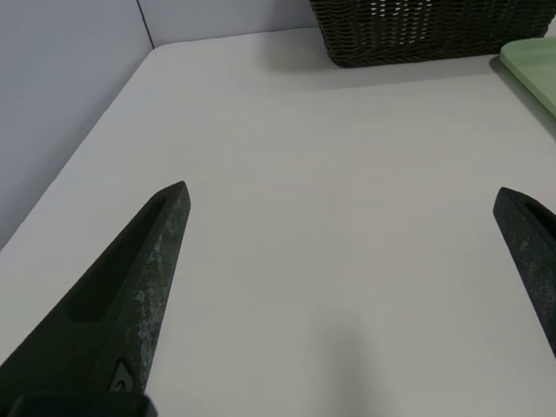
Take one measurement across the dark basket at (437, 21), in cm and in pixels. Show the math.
Physical span ≈ 24.2 cm
Opposite edges: (317, 22), (550, 22)
Span in pixels = 550 - 317 = 233 px
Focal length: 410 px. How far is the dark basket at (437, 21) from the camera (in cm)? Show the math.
Distance = focal length · physical span / span in pixels = 410 · 24.2 / 233 = 42.6 cm
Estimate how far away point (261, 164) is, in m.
0.332
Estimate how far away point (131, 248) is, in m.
0.092
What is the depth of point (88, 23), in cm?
44.1
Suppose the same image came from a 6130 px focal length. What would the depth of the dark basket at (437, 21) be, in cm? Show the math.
Distance = focal length · physical span / span in pixels = 6130 · 24.2 / 233 = 636.7 cm
